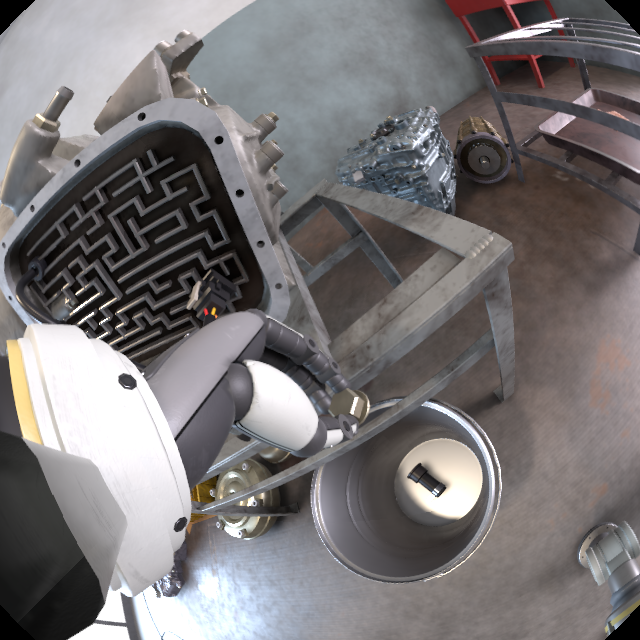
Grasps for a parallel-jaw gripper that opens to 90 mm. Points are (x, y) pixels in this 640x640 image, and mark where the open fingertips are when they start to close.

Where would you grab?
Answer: [[422, 488], [437, 472]]

